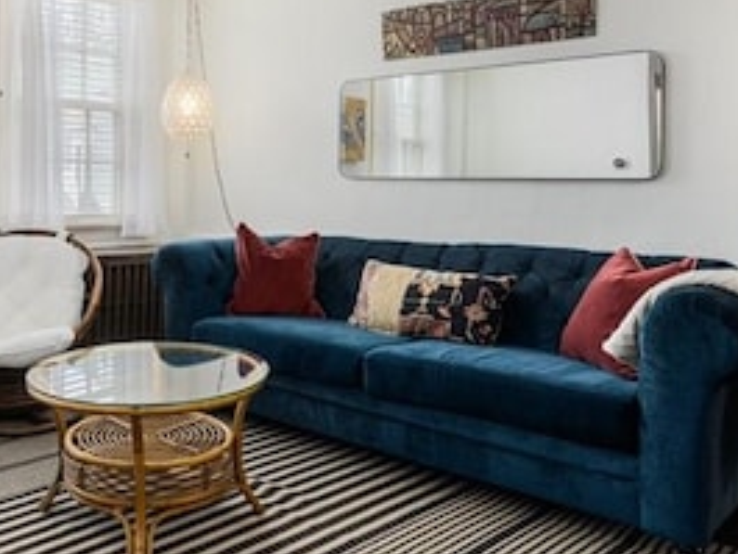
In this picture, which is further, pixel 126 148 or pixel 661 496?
pixel 126 148

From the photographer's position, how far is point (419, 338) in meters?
3.36

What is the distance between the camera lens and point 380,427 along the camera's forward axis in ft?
10.3

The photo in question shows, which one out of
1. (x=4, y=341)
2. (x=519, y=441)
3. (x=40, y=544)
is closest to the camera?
(x=40, y=544)

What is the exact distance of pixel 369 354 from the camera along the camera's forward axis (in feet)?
10.1

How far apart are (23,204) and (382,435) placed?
2354 millimetres

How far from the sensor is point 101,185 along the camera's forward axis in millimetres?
4544

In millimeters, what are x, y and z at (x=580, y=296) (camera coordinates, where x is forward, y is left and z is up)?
(3312, -800, -56)

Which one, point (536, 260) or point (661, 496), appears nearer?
point (661, 496)

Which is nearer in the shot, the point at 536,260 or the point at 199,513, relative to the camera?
the point at 199,513

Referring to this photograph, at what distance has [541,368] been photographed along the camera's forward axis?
112 inches

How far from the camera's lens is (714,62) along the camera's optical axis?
3279 mm

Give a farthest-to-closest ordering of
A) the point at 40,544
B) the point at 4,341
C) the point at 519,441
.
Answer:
the point at 4,341
the point at 519,441
the point at 40,544

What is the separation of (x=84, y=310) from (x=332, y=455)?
57.2 inches

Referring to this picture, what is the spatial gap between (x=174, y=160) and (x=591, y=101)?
2705 millimetres

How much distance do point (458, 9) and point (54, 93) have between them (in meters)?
2.23

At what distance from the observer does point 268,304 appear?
378 centimetres

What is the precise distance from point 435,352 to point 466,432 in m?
0.31

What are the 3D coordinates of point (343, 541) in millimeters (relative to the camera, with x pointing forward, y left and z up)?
(2539, 102, -800)

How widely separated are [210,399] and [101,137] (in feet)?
8.85

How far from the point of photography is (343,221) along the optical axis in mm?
4381

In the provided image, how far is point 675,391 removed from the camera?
2460mm

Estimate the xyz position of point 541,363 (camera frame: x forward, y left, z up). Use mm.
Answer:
(2947, -574, -285)
